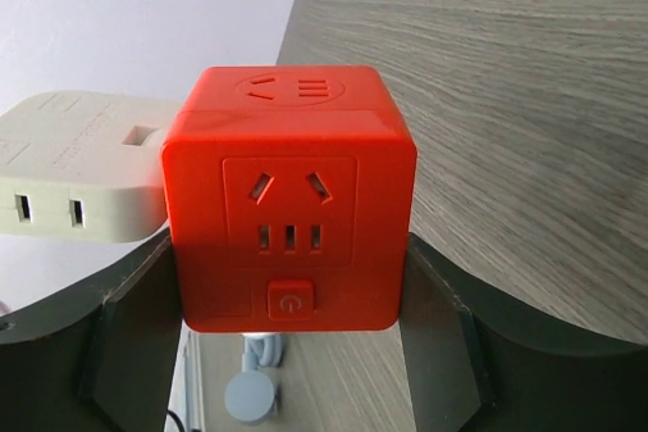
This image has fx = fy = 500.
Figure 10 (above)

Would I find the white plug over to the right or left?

left

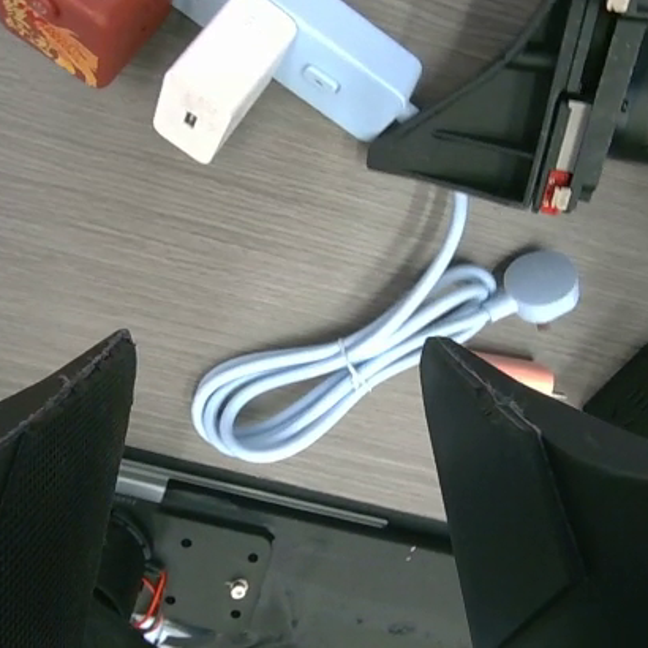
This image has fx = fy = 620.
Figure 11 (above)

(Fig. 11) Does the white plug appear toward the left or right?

left

